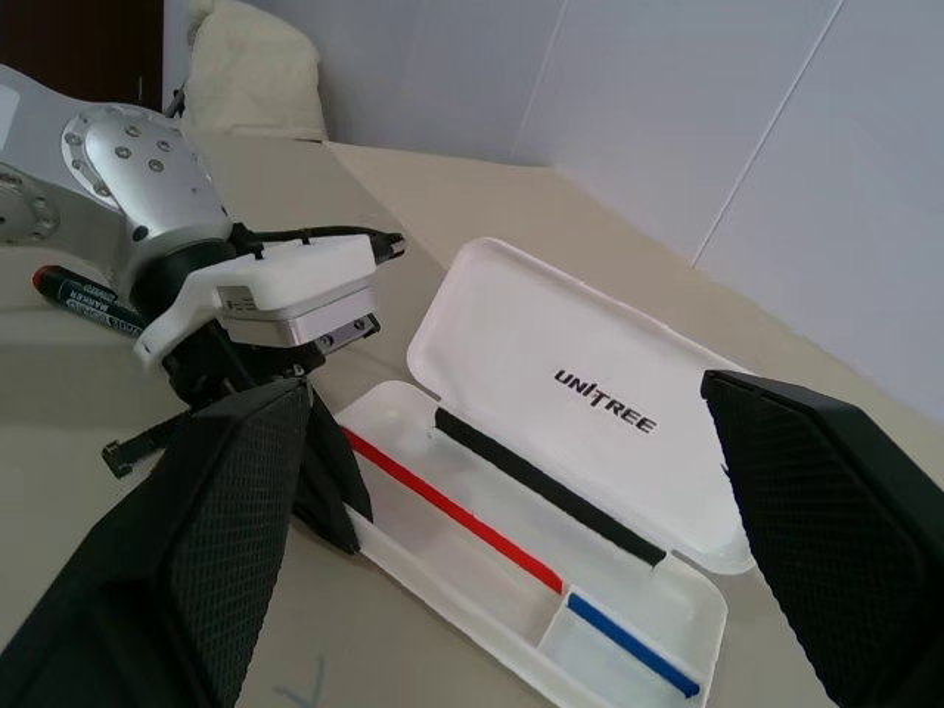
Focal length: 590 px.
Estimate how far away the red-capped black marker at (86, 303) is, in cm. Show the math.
True size: about 2.1 cm
Edges: (81, 316), (97, 282)
Size in pixels = sqrt((97 - 81)^2 + (316 - 282)^2) = 38 px
Distance = focal length * true size / size in pixels = 590 * 2.1 / 38 = 32.6 cm
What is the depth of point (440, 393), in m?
0.324
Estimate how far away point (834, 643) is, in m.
0.068
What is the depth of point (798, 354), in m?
0.641
